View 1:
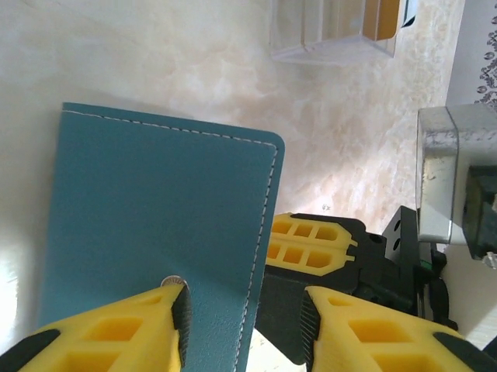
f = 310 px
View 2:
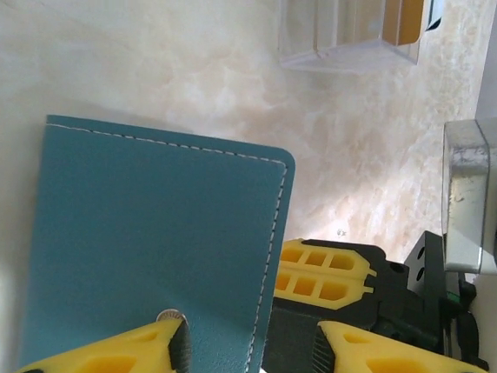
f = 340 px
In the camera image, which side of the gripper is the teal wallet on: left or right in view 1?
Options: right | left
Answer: left
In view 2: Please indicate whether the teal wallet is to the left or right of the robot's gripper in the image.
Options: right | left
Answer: left
